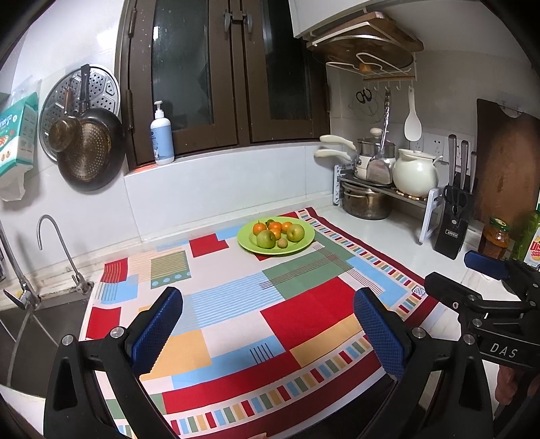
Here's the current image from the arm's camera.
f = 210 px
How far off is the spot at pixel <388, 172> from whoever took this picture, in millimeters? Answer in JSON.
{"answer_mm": 575}

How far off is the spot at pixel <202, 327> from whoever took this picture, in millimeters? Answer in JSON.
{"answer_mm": 324}

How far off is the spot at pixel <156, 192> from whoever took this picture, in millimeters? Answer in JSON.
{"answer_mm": 531}

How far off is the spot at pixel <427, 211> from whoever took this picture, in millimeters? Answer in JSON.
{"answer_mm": 456}

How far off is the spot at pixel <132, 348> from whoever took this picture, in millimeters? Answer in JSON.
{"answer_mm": 56}

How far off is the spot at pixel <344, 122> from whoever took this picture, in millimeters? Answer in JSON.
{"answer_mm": 738}

